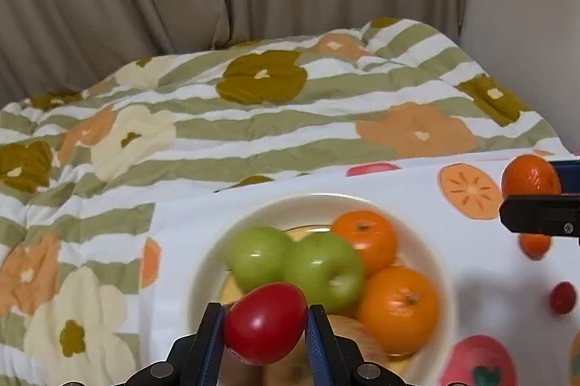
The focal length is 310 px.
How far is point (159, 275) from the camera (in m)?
0.273
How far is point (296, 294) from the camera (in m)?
0.116
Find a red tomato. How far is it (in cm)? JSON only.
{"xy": [481, 362], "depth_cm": 18.3}
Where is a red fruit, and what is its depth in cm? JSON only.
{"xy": [263, 326], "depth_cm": 10.3}
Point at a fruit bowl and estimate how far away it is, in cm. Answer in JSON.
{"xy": [299, 215], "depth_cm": 27.0}
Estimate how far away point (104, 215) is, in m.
0.616
